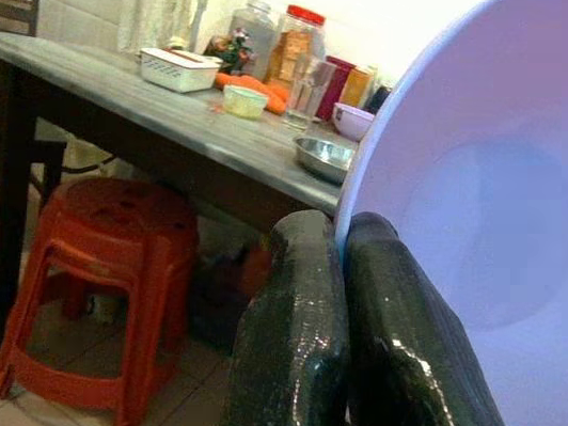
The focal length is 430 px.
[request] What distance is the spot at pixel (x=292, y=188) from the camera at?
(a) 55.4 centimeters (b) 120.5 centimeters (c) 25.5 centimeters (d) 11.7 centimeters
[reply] a
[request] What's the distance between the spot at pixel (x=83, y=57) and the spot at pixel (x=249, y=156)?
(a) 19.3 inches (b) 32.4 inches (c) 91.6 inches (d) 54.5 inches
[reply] a
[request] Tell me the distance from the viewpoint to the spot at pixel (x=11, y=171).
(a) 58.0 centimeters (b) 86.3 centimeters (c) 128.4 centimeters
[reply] b
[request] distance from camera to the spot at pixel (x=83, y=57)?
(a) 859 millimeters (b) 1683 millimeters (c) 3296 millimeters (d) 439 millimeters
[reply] a
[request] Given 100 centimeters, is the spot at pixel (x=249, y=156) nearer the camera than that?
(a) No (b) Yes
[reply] b
